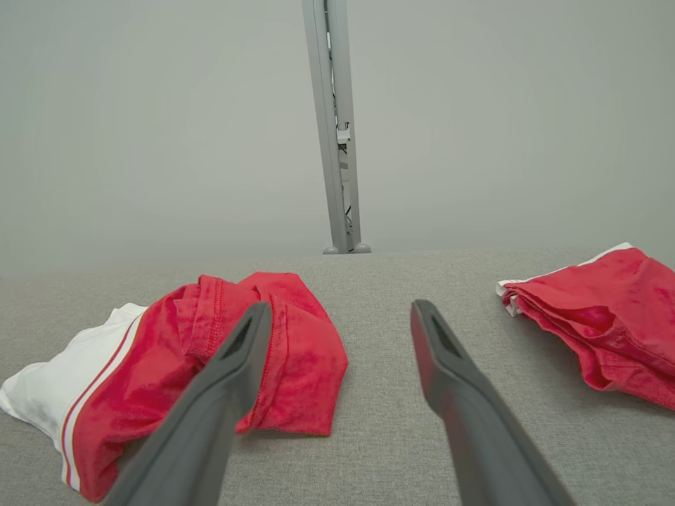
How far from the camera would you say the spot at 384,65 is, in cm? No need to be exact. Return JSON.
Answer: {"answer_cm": 65}
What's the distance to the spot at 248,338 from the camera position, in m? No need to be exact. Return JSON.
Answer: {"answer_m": 0.09}
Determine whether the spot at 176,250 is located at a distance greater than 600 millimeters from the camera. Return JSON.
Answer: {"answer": true}
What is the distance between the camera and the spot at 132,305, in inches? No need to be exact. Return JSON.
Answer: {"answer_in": 16}
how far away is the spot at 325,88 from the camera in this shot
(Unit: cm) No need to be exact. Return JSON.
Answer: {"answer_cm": 68}
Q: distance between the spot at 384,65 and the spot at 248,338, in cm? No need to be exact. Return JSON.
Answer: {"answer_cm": 68}
